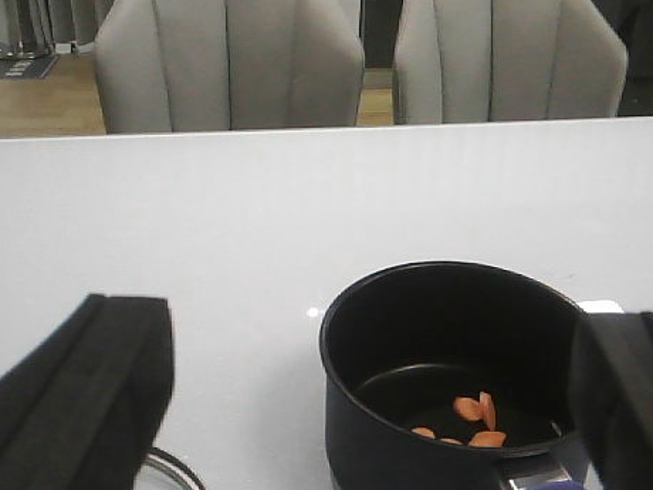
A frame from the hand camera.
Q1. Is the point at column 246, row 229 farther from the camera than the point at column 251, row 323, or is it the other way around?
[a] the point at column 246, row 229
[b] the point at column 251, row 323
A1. [a]

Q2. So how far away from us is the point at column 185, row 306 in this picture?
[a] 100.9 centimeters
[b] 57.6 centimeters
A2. [b]

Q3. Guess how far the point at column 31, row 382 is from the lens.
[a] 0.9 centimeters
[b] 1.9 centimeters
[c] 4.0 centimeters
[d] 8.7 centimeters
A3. [d]

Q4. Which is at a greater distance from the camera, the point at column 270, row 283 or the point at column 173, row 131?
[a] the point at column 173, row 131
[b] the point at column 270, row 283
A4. [a]

